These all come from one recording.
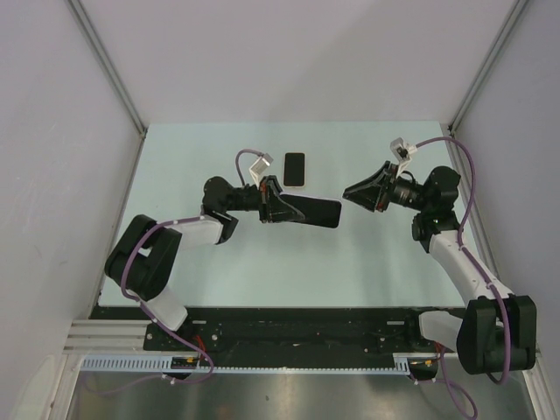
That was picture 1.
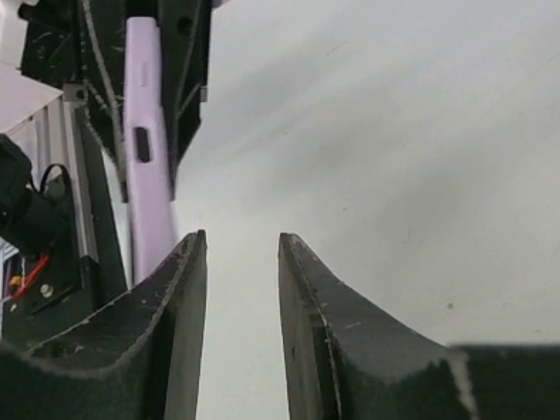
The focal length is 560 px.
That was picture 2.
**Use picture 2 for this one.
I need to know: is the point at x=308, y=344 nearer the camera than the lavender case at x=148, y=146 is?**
yes

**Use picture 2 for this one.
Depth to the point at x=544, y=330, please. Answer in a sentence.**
The range from the camera to the point at x=544, y=330 is 364 mm.

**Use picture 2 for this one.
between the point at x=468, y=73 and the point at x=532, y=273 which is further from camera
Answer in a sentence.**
From the camera's viewpoint, the farther of the point at x=468, y=73 and the point at x=532, y=273 is the point at x=468, y=73.

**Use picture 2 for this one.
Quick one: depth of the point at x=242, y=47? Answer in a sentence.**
Seen from the camera, the point at x=242, y=47 lies at a depth of 708 mm.

